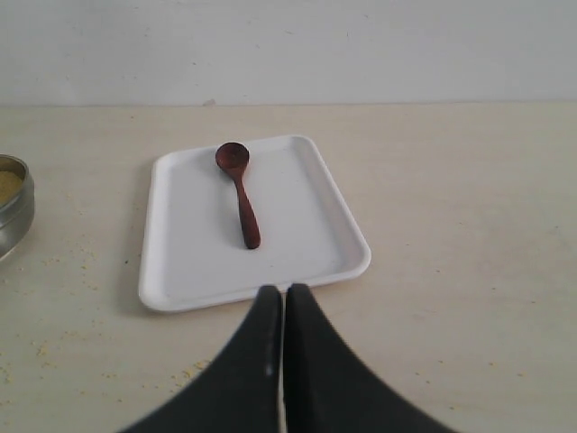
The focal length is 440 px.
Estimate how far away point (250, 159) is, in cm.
53.8
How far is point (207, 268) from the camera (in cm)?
38.5
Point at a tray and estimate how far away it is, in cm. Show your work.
Position in the image: (306, 244)
Edges: (144, 237), (345, 203)
Apparent size = √((345 − 144)² + (237 − 203)²) = 204 px
Physical size ≈ 19.3 cm
Depth = focal length × physical size / apparent size = 440 × 19.3 / 204 = 41.6 cm
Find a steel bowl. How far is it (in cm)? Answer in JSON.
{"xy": [13, 212], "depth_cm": 38.4}
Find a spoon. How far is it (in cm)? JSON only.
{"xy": [241, 191], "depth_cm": 46.1}
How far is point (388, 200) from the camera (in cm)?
45.4
